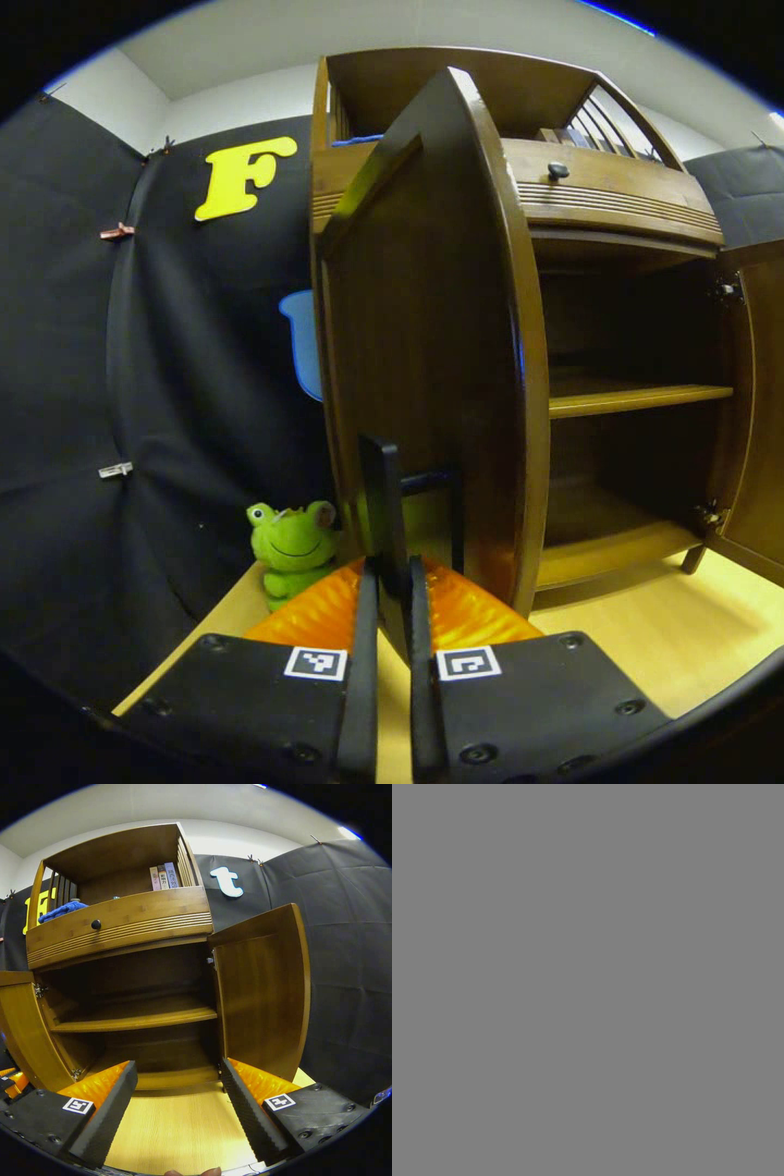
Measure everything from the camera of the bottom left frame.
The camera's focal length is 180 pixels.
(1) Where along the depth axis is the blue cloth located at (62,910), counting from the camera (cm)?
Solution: 37.5 cm
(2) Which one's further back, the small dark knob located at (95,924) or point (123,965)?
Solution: Point (123,965)
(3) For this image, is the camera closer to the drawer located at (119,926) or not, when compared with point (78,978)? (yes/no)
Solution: Yes
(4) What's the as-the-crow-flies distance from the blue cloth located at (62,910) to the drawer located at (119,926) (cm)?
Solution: 23.8 cm
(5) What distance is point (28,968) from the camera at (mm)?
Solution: 341 mm
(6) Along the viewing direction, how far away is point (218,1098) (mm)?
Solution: 492 mm
